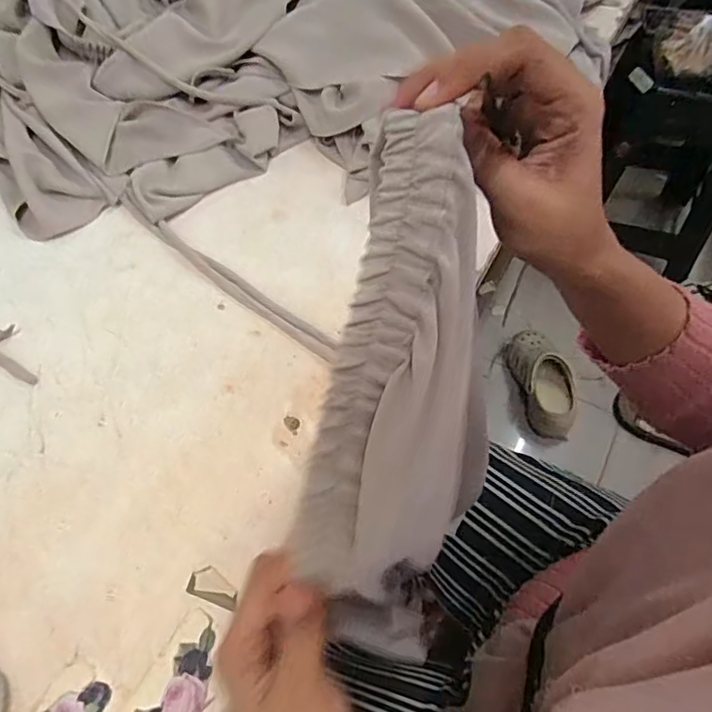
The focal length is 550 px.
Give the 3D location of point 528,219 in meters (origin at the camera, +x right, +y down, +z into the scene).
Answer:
(0.079, -0.062, 0.250)

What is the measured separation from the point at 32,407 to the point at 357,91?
16.58 inches

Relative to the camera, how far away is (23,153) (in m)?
0.565

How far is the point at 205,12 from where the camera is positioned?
0.633 metres

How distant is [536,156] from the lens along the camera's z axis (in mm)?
247

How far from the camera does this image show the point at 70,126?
576 mm

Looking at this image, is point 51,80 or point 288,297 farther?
point 51,80

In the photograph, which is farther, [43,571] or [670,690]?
[43,571]

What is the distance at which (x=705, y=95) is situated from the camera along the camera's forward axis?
3.268ft

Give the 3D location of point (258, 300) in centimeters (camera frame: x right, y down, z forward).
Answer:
(-8.8, -5.1, 49.6)

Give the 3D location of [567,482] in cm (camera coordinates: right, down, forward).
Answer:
(21.2, 12.6, 54.8)

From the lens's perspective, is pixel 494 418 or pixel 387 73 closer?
pixel 387 73

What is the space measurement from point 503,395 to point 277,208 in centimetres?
89.6

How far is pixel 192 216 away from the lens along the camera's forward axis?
1.788 ft

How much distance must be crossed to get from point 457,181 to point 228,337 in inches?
12.19

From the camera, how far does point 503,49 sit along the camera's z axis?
0.211 metres

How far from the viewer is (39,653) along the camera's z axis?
0.359 m

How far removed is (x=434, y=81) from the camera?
22.5 cm

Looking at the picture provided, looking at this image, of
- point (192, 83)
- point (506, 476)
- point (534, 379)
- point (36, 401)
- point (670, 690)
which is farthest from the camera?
point (534, 379)

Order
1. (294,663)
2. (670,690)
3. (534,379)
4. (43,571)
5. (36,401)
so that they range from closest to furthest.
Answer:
(670,690)
(294,663)
(43,571)
(36,401)
(534,379)

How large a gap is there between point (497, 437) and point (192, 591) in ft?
3.465

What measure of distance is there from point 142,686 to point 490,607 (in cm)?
30.7

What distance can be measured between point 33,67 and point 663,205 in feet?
5.135
